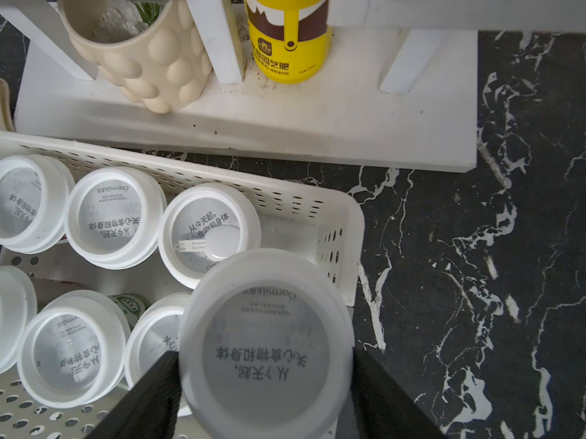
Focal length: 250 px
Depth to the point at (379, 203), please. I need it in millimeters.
~247 mm.
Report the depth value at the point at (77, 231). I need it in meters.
~0.159 m.
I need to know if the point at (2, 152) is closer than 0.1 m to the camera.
No.
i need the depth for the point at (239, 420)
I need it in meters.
~0.075 m.
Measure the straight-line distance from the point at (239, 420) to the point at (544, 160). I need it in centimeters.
~32.3 cm.
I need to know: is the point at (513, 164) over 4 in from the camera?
Yes.
